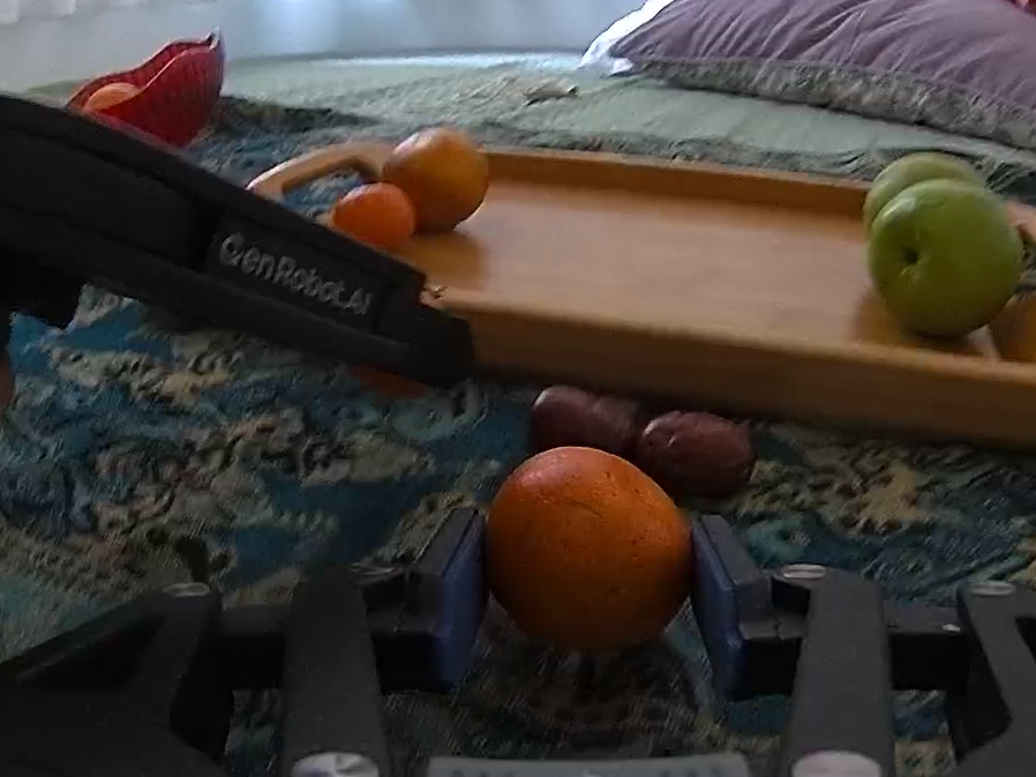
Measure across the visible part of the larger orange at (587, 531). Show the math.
Physical size ≈ 3.0 cm
Endpoints: (587, 448), (587, 650)
Size in the image = 650 − 448 = 202 px
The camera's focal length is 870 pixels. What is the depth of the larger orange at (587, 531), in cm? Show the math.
Distance = focal length × physical size / size in the image = 870 × 3.0 / 202 = 12.9 cm
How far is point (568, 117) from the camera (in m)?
0.843
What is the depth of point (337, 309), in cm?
13.1
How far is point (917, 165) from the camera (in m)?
0.338
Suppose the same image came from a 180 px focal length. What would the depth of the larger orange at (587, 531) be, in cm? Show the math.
Distance = focal length × physical size / size in the image = 180 × 3.0 / 202 = 2.7 cm
